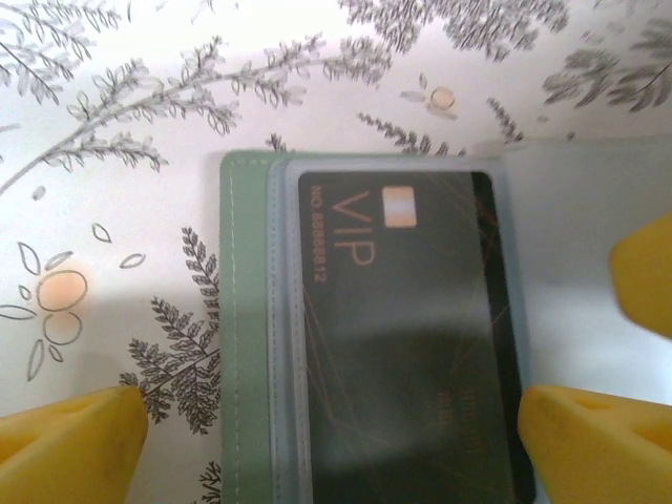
**Question:** Quick one: depth of pixel [86, 387]? (in cm)
**Answer:** 10 cm

**Question:** Give the 3D distance separating pixel [510, 440] and the card holder at [247, 347]. (in cm)
**Answer:** 7 cm

**Question:** How far apart, point to point, are pixel [313, 173] and pixel [122, 96]? (in cm)
**Answer:** 7 cm

**Question:** How far apart are pixel [330, 219] and pixel [30, 187] in real space, point to point? (in cm)
**Answer:** 9 cm

